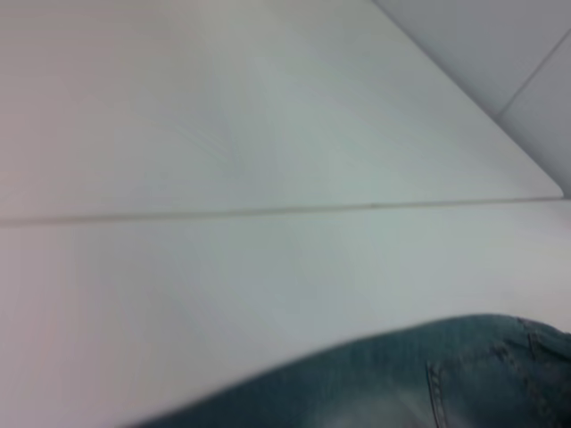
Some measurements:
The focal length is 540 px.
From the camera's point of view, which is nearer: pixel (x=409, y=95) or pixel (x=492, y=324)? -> pixel (x=492, y=324)
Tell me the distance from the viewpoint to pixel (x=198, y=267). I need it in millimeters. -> around 372 mm
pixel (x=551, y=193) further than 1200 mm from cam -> nope
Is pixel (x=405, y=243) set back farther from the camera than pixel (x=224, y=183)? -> yep
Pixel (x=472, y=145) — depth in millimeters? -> around 780 mm
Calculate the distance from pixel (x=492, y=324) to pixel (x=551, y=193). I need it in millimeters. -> around 397 mm
